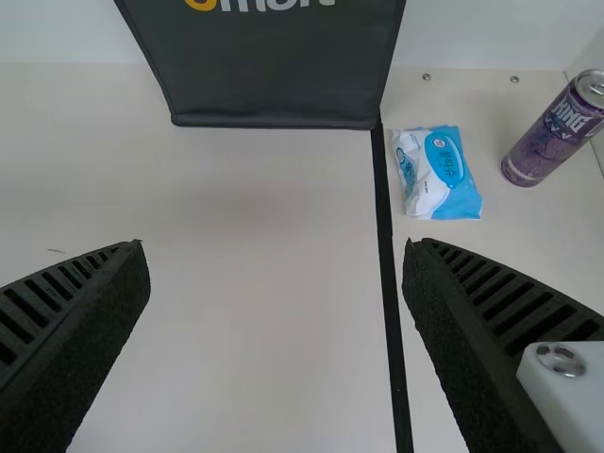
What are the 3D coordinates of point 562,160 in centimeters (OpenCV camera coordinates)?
(31.2, -7.8, 44.0)

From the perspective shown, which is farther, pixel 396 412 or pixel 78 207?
pixel 78 207

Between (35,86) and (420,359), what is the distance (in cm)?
66.9

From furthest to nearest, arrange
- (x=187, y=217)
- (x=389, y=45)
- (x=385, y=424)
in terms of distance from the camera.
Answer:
(x=187, y=217) → (x=389, y=45) → (x=385, y=424)

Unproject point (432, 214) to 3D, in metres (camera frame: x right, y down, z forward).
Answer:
(0.158, -0.014, 0.450)

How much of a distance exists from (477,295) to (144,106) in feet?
1.89

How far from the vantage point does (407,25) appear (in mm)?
531

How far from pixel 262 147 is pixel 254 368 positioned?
0.955 ft

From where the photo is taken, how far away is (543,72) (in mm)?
595

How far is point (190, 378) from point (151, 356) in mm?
51

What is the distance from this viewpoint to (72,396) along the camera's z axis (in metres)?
0.07

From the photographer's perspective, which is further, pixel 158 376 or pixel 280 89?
pixel 280 89

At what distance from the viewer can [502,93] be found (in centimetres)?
57.3

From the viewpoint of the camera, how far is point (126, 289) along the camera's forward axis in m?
0.10

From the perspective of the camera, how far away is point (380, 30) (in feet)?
1.32

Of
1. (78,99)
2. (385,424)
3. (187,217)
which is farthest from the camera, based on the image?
(78,99)

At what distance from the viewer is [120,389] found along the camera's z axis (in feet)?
1.27

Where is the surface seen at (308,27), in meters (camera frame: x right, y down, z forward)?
(0.006, -0.216, 0.401)

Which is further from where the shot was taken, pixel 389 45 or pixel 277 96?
pixel 277 96

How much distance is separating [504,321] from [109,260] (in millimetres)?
97

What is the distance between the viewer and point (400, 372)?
0.40m

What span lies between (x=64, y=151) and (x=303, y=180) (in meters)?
0.34

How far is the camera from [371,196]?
491mm
